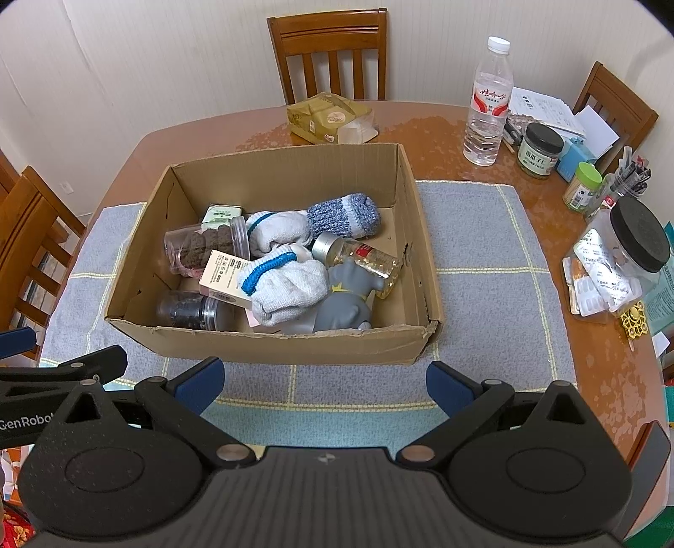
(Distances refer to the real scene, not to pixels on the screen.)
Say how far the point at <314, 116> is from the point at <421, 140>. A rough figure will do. 187 mm.
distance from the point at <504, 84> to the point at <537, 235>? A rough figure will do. 217 mm.
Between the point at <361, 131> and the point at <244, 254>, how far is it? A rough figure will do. 298 mm.
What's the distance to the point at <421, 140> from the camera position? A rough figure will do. 480 mm.
